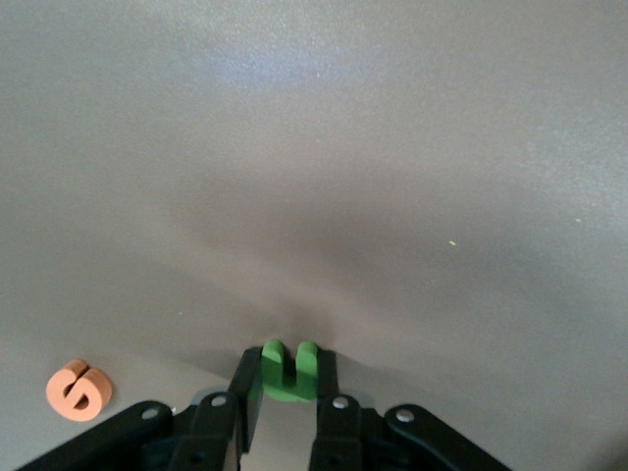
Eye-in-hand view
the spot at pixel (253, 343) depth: 15.8 centimeters
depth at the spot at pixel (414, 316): 14.9 centimeters
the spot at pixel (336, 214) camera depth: 14.0 centimeters
